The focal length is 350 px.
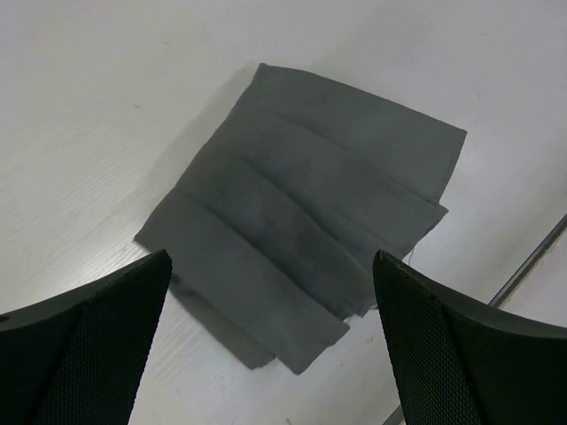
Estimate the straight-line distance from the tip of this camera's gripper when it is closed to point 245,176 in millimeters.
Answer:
143

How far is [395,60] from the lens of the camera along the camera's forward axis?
37.3 cm

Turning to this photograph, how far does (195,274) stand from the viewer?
27.9cm

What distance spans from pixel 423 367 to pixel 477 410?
0.87 inches

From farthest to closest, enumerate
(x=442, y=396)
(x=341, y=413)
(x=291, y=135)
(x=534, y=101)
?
(x=534, y=101) > (x=341, y=413) > (x=291, y=135) > (x=442, y=396)

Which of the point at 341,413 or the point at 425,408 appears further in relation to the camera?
the point at 341,413

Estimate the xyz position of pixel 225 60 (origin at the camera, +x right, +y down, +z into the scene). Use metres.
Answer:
(-0.055, -0.147, 0.327)

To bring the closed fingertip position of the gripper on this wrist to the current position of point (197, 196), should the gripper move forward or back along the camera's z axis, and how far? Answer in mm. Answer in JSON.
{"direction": "forward", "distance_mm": 127}

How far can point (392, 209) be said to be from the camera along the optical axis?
0.296 metres

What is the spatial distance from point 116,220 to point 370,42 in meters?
0.310

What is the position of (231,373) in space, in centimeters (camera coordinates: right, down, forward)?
(-5.0, 15.2, 33.5)

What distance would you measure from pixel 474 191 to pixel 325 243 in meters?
0.218

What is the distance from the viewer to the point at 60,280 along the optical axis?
295 mm

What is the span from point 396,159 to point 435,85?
151mm

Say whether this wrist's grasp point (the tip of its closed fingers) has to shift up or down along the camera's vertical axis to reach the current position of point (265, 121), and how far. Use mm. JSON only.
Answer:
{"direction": "up", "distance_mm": 93}

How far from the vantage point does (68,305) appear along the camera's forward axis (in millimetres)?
86

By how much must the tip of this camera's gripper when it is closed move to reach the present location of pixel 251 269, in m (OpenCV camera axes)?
(-0.021, 0.028, 0.142)

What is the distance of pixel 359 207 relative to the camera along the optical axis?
0.977ft

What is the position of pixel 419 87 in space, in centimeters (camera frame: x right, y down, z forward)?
(15.0, -14.2, 38.1)

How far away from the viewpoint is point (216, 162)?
0.280 m

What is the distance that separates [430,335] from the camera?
89mm

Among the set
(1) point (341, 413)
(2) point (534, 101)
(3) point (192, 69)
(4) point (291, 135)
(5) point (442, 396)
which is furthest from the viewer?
(2) point (534, 101)

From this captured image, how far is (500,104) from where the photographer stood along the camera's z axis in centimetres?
41.0

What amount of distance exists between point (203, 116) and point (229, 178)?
0.082 metres

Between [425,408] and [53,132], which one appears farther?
[53,132]

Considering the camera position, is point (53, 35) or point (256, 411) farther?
point (256, 411)

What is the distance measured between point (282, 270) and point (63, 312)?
22.8 cm
